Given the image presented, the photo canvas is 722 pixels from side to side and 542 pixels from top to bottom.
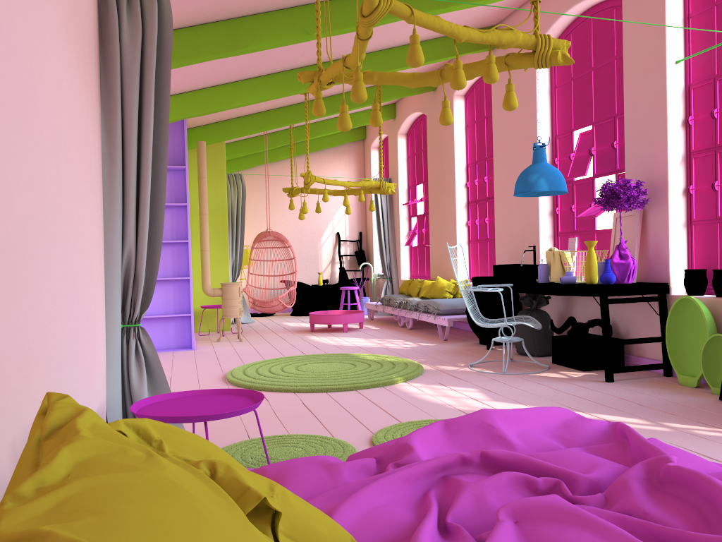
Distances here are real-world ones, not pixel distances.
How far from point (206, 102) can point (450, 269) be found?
4.59m

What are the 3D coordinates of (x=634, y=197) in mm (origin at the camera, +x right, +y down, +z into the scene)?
(2408, -713, 5510)

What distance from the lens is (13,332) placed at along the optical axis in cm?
151

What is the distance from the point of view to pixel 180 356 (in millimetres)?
7470

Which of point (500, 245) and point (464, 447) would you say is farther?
point (500, 245)

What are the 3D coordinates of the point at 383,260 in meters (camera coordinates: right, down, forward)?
(0.44, -0.36, 12.49)

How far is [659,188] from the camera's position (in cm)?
553

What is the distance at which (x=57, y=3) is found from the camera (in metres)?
2.26

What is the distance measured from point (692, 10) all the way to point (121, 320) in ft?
17.3

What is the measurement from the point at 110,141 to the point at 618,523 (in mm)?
3068

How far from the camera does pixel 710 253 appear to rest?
17.4 feet

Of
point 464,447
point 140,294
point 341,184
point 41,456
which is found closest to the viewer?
point 41,456

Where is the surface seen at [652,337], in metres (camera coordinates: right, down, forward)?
(2.51, 0.51, 5.39)

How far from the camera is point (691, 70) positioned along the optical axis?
17.8ft

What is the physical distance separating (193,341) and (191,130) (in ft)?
10.5

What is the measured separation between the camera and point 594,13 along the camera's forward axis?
6.64m

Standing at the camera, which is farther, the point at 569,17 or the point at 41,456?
the point at 569,17

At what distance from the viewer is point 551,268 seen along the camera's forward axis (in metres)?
6.36

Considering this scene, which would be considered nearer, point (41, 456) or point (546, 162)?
point (41, 456)

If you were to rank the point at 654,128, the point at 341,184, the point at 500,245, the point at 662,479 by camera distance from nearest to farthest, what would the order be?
1. the point at 662,479
2. the point at 654,128
3. the point at 500,245
4. the point at 341,184

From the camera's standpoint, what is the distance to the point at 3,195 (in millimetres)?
1477

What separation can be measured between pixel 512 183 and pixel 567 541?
6910 mm

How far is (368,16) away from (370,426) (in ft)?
8.12
